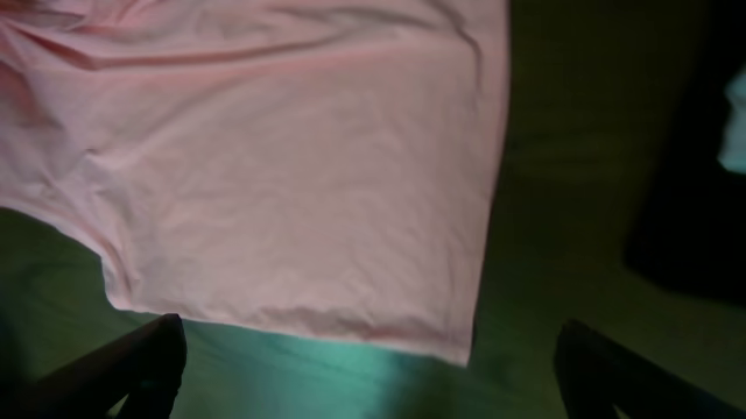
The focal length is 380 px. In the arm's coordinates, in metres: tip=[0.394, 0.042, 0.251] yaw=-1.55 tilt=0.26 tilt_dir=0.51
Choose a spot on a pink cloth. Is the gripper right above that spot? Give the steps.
Pink cloth: at (252, 141)
Where the gripper would land: (407, 190)
Offset right in the image: about -0.149 m
Offset up in the image: about 0.043 m
Image right, in the arm's axes = (cos(yaw), sin(yaw)) = (cos(-1.55), sin(-1.55)) = (0.021, -1.000)
Image up, in the arm's axes = (-sin(yaw), cos(yaw)) = (1.000, 0.021)
Move = offset right * image right + offset up * image up = -0.149 * (0.021, -1.000) + 0.043 * (1.000, 0.021) = (0.040, 0.150) m
Target = tip + move = (0.394, 0.042) + (0.040, 0.150) = (0.434, 0.192) m
Distance to move = sqrt(0.040^2 + 0.150^2) = 0.155 m
Lined up (within 0.02 m)? 0.155 >= 0.02, so no
